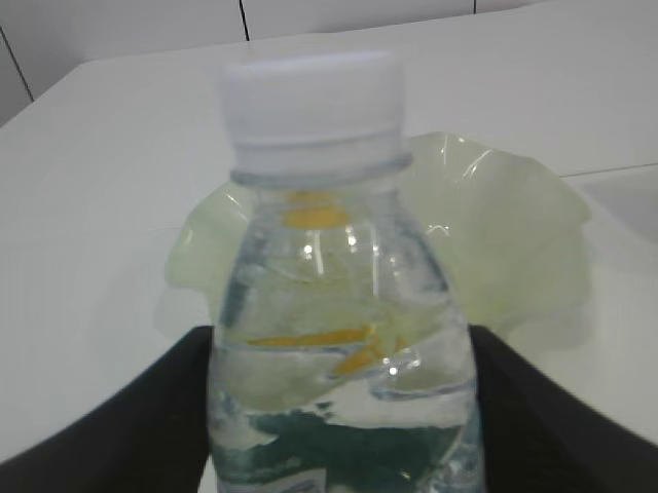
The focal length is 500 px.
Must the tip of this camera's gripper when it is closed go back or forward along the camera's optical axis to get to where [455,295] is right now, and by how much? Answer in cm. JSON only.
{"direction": "forward", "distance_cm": 17.5}

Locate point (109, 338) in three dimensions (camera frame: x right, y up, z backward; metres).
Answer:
(-0.129, -0.064, -0.298)

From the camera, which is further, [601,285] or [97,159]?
[97,159]

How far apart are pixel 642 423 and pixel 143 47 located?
0.887 m

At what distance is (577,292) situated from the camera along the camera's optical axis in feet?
0.825

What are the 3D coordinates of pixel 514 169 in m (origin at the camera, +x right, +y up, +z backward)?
(0.113, 0.037, -0.312)

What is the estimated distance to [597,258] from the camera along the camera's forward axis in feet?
1.017

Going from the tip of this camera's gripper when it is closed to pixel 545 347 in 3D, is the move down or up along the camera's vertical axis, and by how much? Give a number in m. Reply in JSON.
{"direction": "down", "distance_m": 0.028}

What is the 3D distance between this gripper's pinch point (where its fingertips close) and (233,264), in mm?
190

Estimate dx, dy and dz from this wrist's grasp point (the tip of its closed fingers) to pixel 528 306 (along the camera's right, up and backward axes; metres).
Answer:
(0.102, -0.009, -0.147)

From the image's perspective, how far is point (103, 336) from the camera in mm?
301

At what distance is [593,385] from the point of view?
234 mm

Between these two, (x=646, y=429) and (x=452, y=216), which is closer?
(x=646, y=429)

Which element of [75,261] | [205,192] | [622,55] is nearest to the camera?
[75,261]

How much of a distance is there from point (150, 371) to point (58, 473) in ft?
0.101

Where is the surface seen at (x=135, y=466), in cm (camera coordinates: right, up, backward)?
(-2.8, -3.4, -7.3)

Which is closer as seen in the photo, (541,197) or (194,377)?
(194,377)

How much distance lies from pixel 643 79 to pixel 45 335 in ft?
1.971

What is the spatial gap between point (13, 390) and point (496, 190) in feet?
0.982

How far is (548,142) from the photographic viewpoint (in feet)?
1.479

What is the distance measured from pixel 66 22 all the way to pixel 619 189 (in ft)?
2.789

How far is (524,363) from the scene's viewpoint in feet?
0.324

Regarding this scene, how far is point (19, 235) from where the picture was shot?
16.30 inches

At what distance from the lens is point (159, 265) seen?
35.6 centimetres

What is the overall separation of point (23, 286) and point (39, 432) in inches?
5.54

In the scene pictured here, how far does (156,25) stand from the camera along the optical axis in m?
0.852

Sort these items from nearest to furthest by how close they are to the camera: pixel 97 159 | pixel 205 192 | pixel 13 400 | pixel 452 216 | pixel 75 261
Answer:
1. pixel 13 400
2. pixel 452 216
3. pixel 75 261
4. pixel 205 192
5. pixel 97 159
